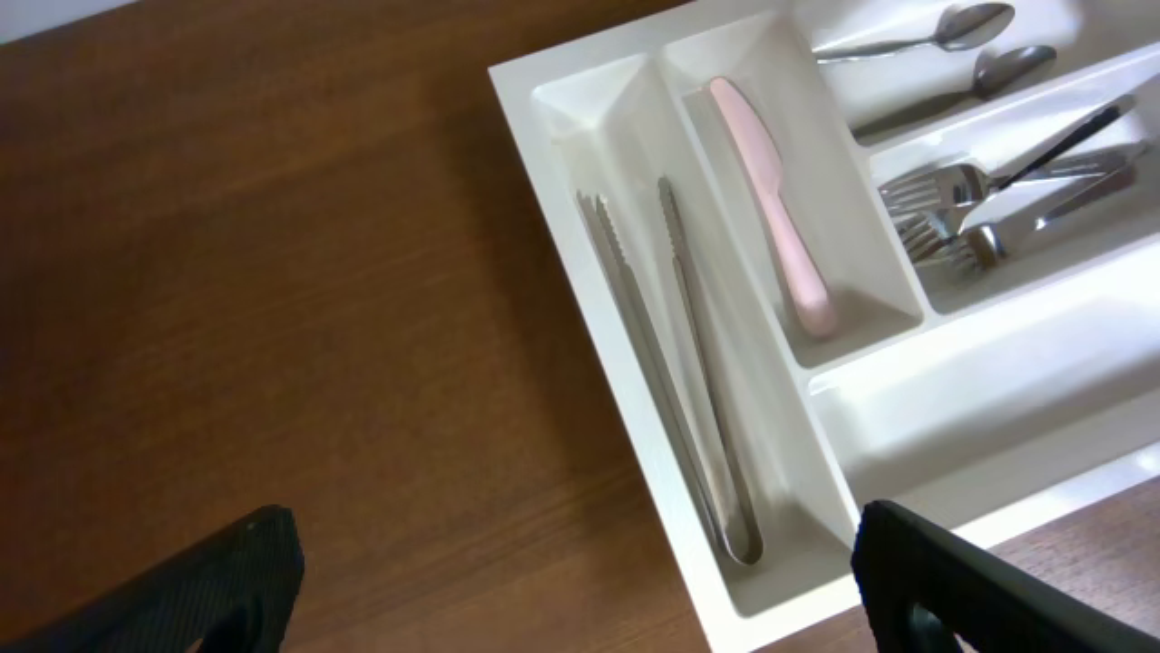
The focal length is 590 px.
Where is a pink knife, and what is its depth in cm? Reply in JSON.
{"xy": [751, 135], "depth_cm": 37.1}
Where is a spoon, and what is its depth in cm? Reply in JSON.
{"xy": [972, 28], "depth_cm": 38.2}
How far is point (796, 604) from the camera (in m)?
0.29
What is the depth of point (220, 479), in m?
0.34
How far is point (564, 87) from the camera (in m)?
0.33
